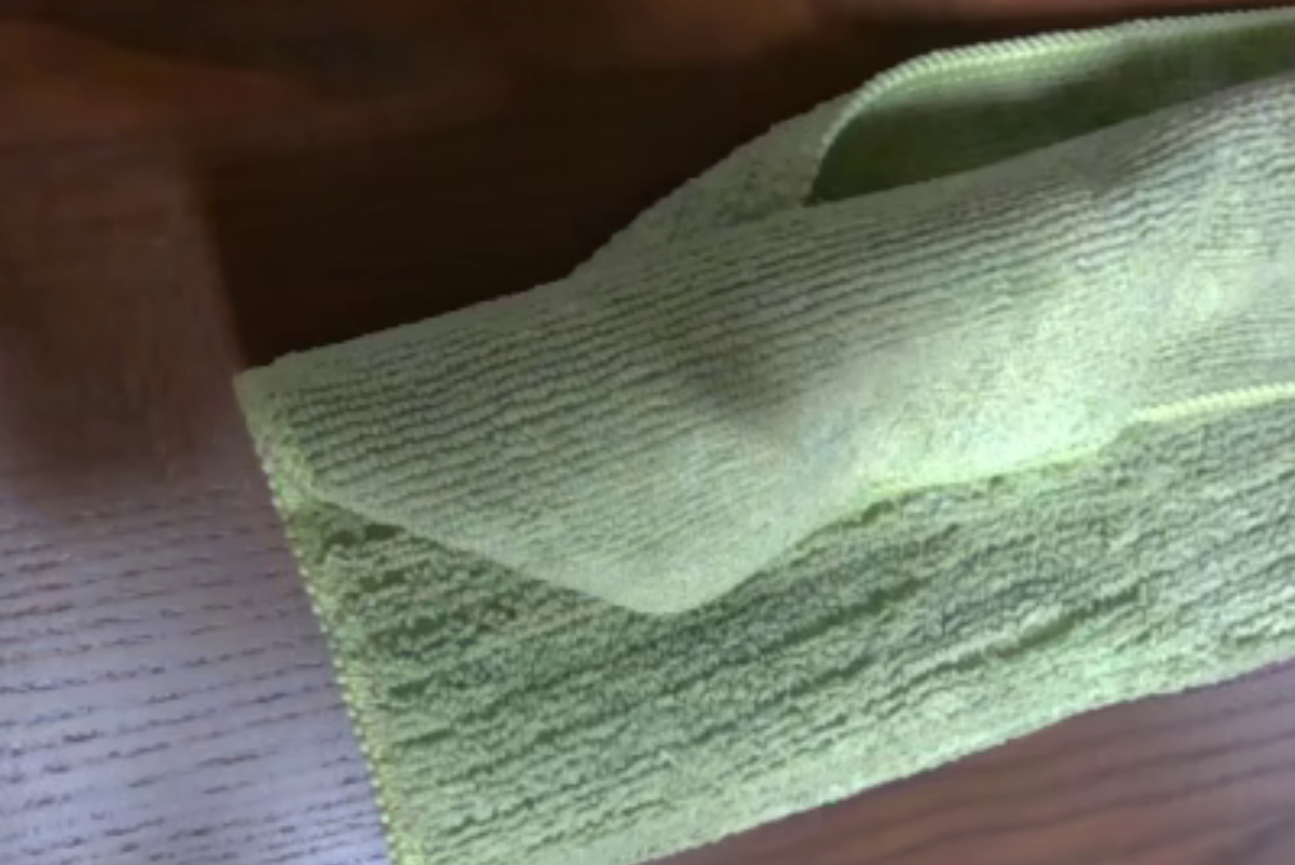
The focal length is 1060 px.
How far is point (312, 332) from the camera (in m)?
0.157
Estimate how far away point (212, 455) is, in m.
0.158
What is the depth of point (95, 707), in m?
0.163
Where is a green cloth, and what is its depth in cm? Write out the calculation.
Position in the image: (1027, 413)
Opposite edges: (868, 86), (1068, 713)
Span in the image = √((1068 - 868)² + (713 - 86)²) = 658 px
Actual span ≈ 11.8 cm
Distance from the camera = focal length · actual span / span in the image = 1060 · 11.8 / 658 = 19.0 cm
